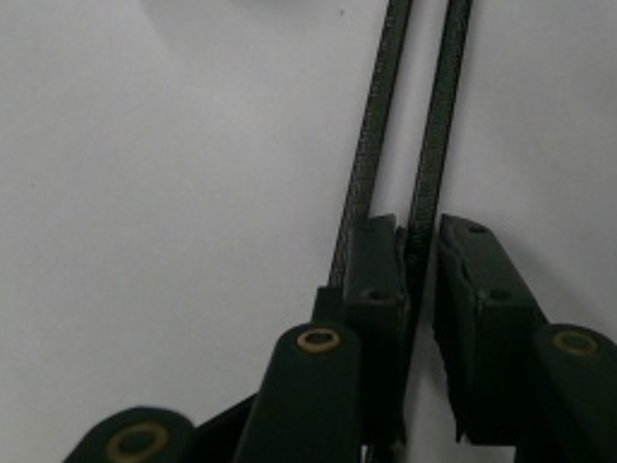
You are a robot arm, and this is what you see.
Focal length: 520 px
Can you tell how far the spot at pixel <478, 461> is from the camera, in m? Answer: approximately 0.107 metres
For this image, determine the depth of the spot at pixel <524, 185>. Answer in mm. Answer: approximately 106 millimetres
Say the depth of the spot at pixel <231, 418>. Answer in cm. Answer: approximately 6.4 centimetres
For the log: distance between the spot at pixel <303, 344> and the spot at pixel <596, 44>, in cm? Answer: approximately 8.9 centimetres
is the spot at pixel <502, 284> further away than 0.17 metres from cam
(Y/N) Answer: N
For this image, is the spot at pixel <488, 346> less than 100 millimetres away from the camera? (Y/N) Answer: Y
